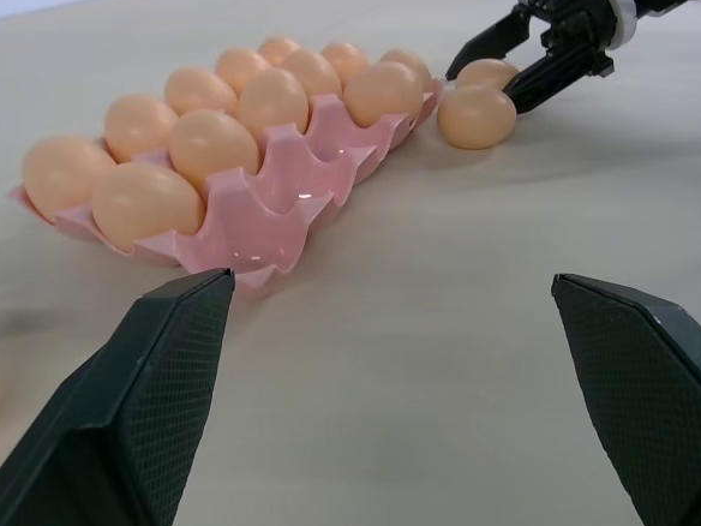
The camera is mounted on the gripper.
Are the camera and the carton at (277,211) more than 10cm apart? yes
The surface at (382,90) — depth? Measure in cm. Number only. 25.1
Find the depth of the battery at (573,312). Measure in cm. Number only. not in view
